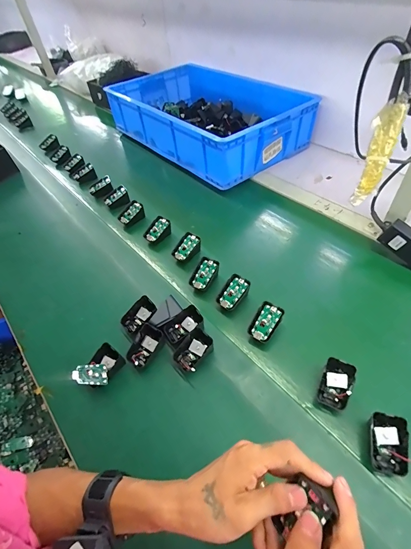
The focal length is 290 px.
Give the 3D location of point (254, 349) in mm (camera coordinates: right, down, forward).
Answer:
(87, 133, 522)

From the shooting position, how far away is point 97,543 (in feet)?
0.870

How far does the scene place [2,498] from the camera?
0.960 ft

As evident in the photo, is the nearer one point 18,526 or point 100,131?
point 18,526

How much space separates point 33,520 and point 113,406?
169 millimetres

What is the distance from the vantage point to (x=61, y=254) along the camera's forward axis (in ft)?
2.484

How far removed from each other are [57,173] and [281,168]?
2.485 ft

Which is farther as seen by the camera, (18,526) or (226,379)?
(226,379)

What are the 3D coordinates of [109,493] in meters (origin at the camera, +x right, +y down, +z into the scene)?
(-0.097, 0.223, 0.300)

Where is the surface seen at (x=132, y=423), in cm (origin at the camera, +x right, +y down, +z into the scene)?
(-11.6, 23.5, 46.5)

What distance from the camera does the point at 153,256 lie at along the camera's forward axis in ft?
2.272

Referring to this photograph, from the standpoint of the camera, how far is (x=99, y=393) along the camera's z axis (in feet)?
1.579

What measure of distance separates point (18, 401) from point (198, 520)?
2.630ft

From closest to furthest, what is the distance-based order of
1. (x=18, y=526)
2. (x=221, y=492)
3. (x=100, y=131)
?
1. (x=221, y=492)
2. (x=18, y=526)
3. (x=100, y=131)

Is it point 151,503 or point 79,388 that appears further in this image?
point 79,388

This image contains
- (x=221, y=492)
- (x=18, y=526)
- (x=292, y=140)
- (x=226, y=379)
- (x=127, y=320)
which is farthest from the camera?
(x=292, y=140)

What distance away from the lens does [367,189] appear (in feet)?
0.736

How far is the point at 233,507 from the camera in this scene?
251 millimetres

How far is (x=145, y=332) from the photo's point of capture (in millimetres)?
519

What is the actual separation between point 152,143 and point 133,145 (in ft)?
0.595

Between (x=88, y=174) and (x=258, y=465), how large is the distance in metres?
0.935

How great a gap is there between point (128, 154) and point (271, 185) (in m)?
0.697

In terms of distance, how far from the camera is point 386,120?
0.683ft
